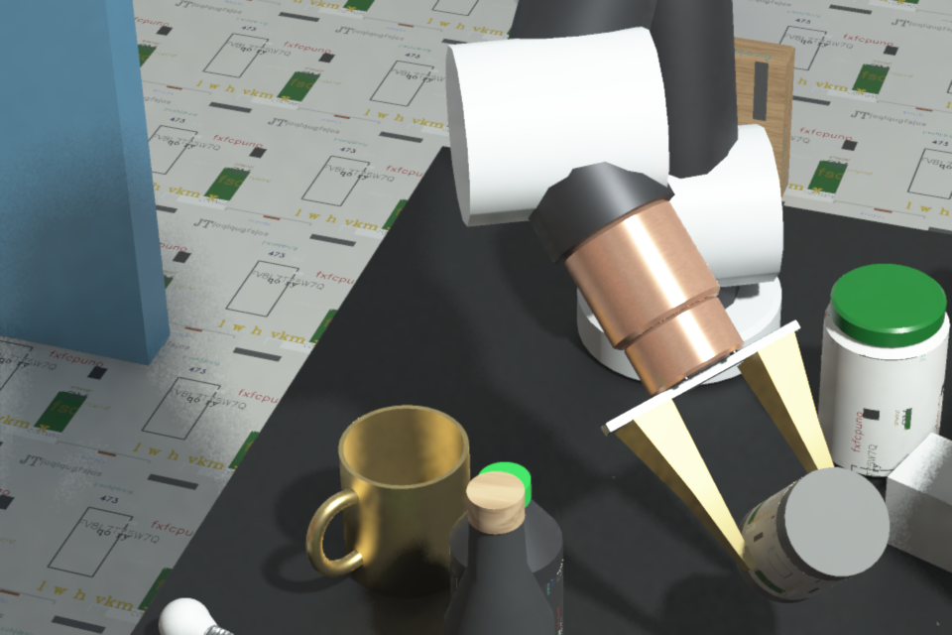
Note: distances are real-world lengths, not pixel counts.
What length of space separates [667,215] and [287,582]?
1.131 ft

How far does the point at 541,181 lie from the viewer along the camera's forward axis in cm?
161.9

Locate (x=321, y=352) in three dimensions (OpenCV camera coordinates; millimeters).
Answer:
(-106, 24, 1948)

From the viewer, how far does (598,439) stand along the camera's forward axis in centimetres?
186.7

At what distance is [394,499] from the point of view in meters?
1.701

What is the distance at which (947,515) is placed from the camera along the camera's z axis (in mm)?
1732

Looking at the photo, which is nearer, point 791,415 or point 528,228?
point 791,415

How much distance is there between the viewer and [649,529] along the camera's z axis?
5.887ft

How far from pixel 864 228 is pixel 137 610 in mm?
1141

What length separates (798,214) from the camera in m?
2.065

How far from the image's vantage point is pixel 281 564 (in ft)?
5.829

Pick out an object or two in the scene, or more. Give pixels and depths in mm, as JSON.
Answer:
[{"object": "jar", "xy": [882, 366], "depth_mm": 1768}, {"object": "mug", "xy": [397, 517], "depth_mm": 1709}]

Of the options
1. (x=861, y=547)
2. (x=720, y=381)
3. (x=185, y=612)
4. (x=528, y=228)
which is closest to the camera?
(x=861, y=547)

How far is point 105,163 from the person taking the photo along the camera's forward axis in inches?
121.68

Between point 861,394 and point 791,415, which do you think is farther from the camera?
point 861,394

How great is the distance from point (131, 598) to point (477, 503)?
5.026ft

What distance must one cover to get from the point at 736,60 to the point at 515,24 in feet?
5.674

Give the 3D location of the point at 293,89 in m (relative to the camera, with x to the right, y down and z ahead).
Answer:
(-0.239, -0.298, 3.717)
